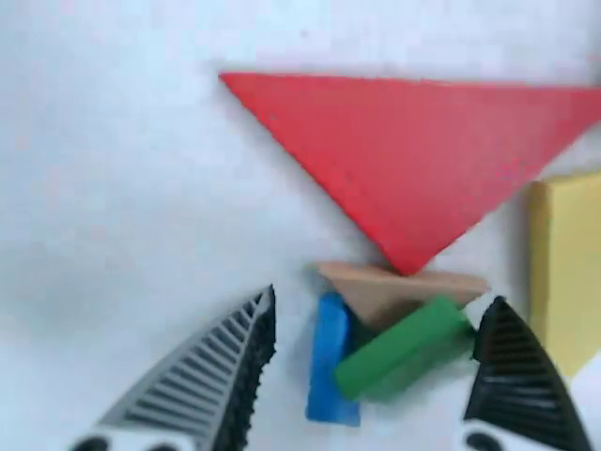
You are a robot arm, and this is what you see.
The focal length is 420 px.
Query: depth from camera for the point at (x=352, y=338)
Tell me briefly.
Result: In camera coordinates, the point at (x=352, y=338) has a depth of 5.1 inches.
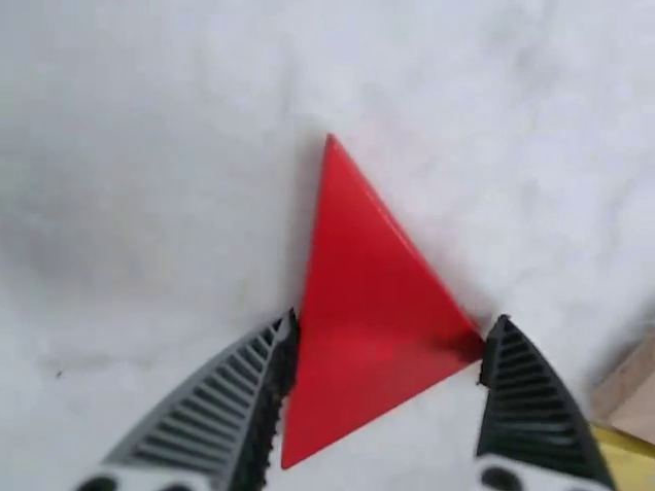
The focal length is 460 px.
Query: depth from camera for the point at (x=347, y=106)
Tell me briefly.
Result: In camera coordinates, the point at (x=347, y=106) has a depth of 4.0 inches.
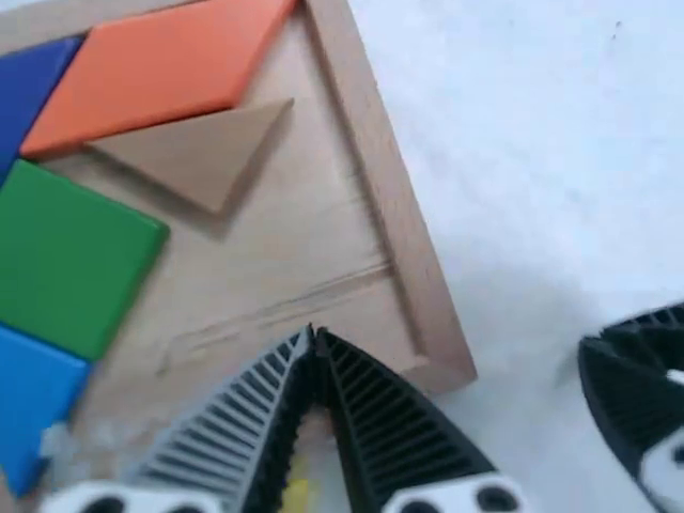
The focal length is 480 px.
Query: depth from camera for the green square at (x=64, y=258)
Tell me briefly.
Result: In camera coordinates, the green square at (x=64, y=258) has a depth of 4.8 inches.
